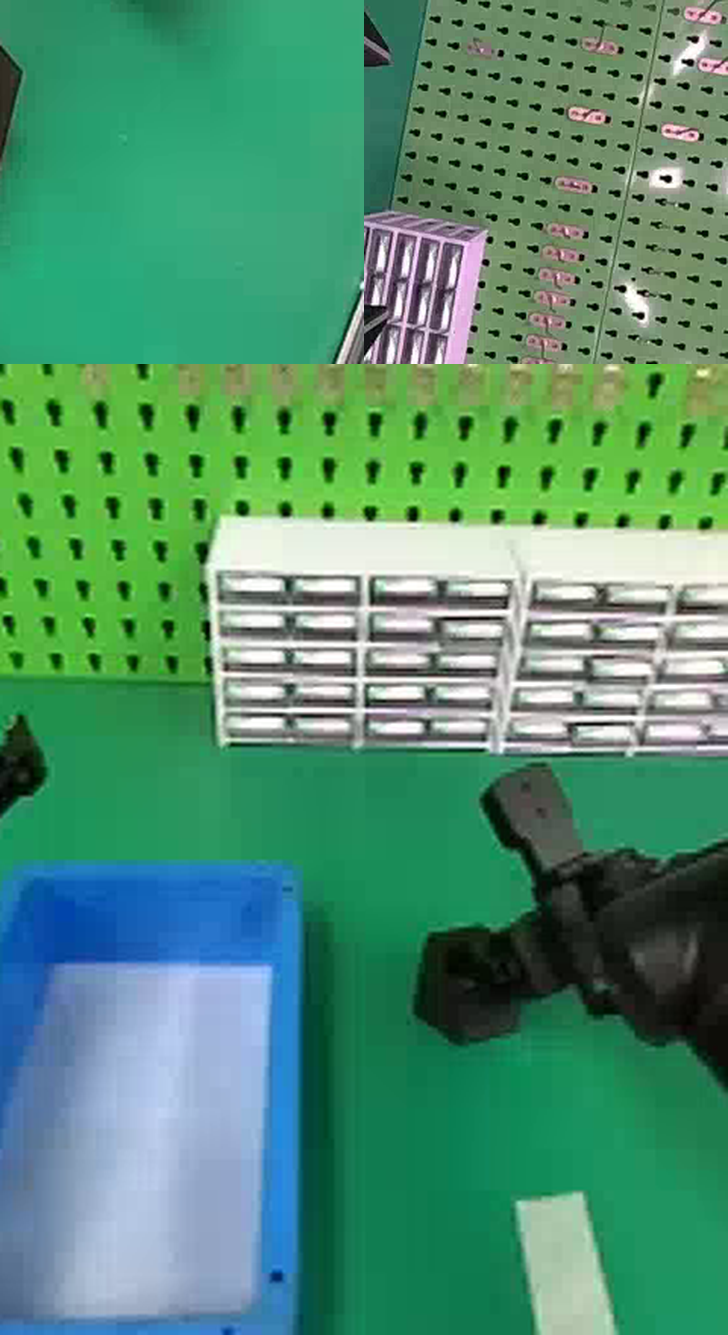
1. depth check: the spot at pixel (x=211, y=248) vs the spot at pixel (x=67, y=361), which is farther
the spot at pixel (x=211, y=248)
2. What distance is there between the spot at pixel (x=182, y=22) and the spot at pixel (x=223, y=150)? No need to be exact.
8 centimetres
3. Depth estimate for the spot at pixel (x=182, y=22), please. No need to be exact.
25 centimetres
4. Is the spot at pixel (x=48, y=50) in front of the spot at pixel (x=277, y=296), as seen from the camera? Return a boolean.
true
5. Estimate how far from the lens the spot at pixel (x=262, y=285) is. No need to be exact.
31 centimetres
